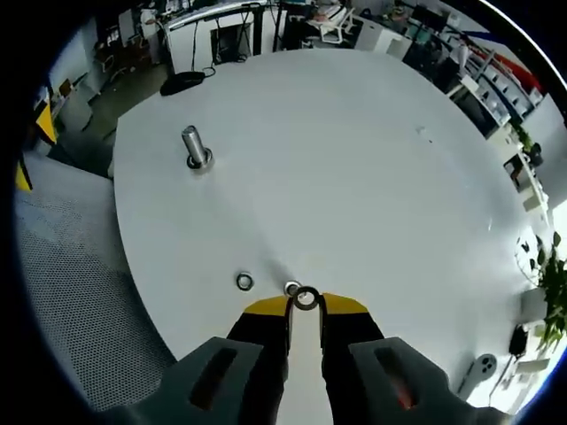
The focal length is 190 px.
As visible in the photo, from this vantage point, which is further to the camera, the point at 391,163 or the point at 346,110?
the point at 346,110

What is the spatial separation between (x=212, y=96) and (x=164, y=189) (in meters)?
0.215

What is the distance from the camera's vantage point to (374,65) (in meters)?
0.469

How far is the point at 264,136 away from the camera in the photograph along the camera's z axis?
0.847 ft

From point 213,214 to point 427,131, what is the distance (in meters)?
0.481

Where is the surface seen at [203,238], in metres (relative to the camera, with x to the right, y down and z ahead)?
(-0.105, 0.029, 0.193)

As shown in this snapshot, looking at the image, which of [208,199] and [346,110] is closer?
[208,199]

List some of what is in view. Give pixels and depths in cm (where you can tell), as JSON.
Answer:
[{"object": "held washer", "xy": [306, 297], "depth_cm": 12.2}, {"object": "larger bolt", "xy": [194, 147], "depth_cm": 18.4}, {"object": "small threaded stud", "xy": [291, 289]}, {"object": "round white table", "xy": [372, 177], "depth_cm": 25.5}, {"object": "loose washer", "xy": [244, 282], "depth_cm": 18.2}]

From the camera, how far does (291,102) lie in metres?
0.300

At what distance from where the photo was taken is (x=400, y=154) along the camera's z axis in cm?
28.7

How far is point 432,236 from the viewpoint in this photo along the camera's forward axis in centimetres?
23.2

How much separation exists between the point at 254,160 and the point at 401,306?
0.272 metres

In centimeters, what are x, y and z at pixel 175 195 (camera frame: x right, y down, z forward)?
(-15.6, -2.3, 20.7)

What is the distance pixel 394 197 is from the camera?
248 mm

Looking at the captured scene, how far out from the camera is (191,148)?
0.602 ft

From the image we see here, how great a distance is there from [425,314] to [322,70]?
1.813 feet

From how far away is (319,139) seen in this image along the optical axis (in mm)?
269

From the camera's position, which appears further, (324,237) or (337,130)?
(337,130)
